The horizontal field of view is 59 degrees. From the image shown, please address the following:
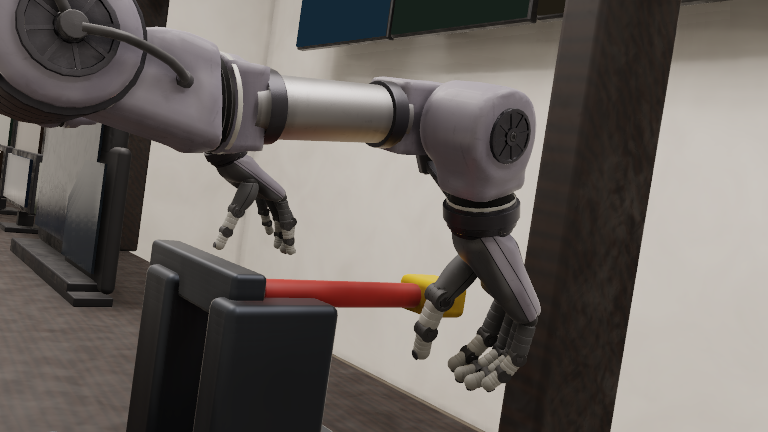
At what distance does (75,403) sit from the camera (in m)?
0.89

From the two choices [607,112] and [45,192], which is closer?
[607,112]

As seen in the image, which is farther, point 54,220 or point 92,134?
point 54,220

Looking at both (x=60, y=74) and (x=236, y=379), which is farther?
(x=236, y=379)

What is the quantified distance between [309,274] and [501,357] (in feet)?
12.21

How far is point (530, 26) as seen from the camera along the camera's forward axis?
306.4 centimetres

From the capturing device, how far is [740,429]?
2.23 m

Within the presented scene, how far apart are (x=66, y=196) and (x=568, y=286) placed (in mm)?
1355

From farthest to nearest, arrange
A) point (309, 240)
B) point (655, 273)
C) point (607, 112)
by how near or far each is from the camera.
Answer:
point (309, 240) → point (655, 273) → point (607, 112)

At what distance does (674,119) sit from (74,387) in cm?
223.1

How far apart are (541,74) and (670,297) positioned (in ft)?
3.67

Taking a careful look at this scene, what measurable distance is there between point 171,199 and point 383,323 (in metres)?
1.89

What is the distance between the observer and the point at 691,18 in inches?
97.51

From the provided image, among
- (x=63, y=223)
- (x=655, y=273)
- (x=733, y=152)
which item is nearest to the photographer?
(x=63, y=223)

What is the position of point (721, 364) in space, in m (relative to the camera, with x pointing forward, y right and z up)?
(2.290, 1.136, -0.500)

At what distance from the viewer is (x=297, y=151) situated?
14.880ft

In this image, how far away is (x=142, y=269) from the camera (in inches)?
77.29

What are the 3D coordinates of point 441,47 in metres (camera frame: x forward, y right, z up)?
(3.515, 0.297, 0.871)

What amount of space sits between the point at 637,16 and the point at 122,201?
110.4 cm

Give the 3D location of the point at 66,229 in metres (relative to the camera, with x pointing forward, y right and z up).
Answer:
(1.658, -0.774, -0.033)

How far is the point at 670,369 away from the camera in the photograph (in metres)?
2.43

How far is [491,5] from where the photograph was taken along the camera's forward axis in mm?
2869

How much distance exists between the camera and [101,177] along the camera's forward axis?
4.833ft
